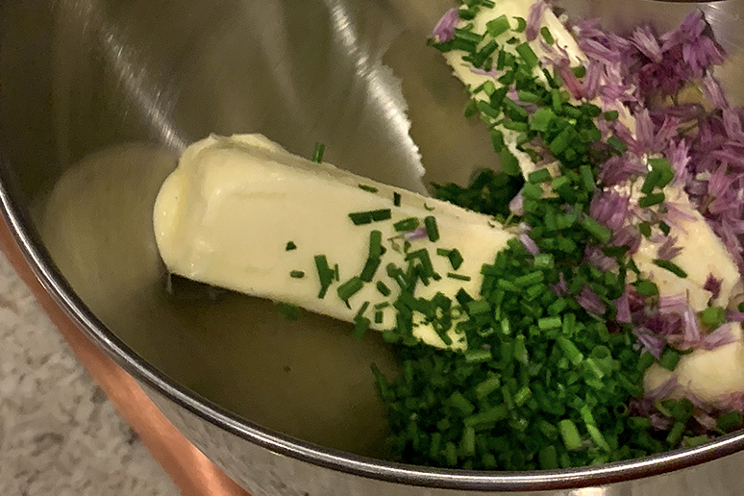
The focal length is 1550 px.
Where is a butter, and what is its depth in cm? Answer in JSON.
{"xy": [305, 213], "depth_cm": 42.8}
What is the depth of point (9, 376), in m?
0.461
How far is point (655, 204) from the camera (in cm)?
45.5
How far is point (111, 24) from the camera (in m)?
0.416
